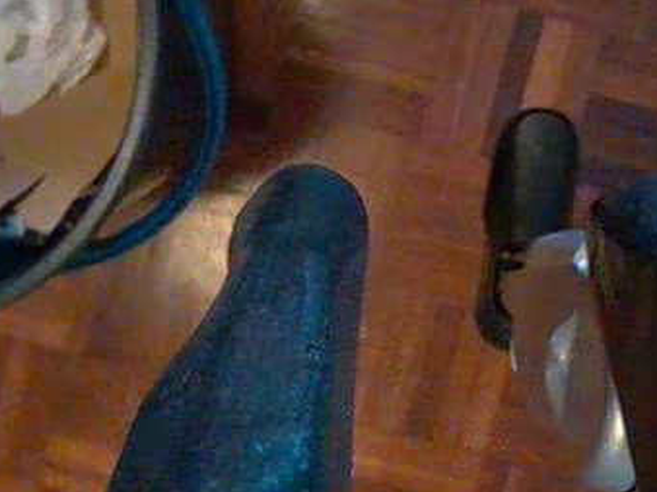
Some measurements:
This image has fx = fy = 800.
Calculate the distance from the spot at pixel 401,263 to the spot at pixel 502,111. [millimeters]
Approximately 155 millimeters.

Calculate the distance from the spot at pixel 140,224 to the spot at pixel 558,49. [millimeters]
Approximately 357 millimeters.

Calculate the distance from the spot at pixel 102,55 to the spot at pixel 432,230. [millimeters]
Approximately 296 millimeters.

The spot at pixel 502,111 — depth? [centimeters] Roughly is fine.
That's 64 centimeters.

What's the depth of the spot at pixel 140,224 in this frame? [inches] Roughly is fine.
I'd say 19 inches.

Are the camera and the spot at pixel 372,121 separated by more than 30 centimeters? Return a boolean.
true

